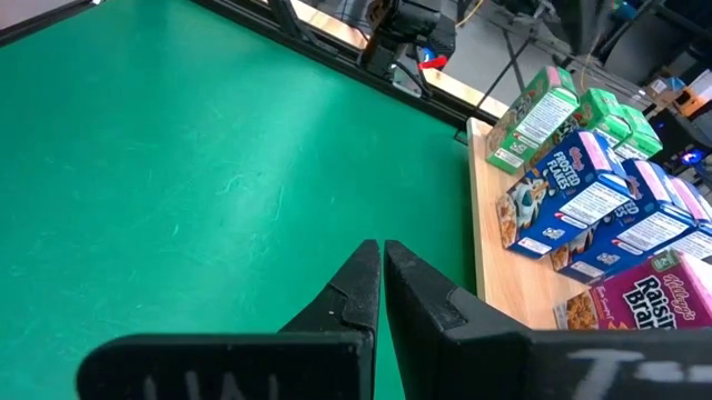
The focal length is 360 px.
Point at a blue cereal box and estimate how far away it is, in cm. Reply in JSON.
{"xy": [572, 189], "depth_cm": 32.2}
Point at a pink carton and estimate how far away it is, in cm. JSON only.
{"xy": [656, 296], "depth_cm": 26.7}
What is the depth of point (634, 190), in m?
0.34
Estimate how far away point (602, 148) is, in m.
0.33
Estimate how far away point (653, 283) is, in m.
0.27
